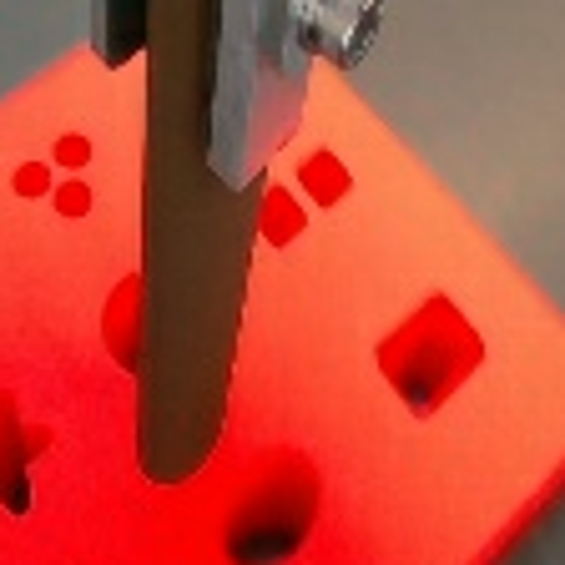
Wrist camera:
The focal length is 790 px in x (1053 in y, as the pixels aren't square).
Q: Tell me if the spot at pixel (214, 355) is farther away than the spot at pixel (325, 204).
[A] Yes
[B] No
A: [B] No
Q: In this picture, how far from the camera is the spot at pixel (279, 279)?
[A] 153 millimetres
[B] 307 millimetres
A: [B] 307 millimetres
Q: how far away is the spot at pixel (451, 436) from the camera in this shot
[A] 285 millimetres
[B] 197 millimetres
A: [A] 285 millimetres
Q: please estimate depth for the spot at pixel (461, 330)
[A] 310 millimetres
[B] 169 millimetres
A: [A] 310 millimetres
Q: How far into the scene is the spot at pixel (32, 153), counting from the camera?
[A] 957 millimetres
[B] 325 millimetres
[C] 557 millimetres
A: [B] 325 millimetres
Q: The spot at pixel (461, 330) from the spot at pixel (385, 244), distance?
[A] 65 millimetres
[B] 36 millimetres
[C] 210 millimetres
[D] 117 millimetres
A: [B] 36 millimetres
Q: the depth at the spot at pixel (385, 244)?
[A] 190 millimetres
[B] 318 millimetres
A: [B] 318 millimetres
